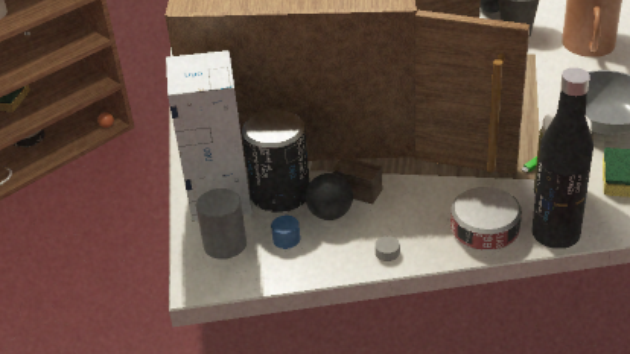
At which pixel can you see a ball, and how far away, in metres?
[329, 196], 1.192 metres

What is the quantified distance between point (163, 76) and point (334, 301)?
187.0 centimetres

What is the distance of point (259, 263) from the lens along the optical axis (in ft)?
3.878

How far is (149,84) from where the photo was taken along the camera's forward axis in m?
2.895

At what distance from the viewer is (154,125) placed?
2.744 metres

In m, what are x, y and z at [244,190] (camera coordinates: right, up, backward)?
(-0.084, -0.016, -1.225)

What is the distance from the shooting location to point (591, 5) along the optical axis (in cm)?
142.0

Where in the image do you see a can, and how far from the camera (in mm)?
(276, 160), 1189 mm

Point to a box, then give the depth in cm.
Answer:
[207, 125], 115.7 cm

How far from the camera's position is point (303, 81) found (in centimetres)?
124.1

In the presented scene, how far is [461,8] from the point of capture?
1536 millimetres

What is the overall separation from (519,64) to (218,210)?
39.0 centimetres

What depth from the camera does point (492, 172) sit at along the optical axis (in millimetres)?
1234

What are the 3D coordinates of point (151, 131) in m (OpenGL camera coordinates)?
(-0.428, 0.122, -2.724)

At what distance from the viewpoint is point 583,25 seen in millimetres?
1445

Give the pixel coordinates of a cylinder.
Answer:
(221, 224)
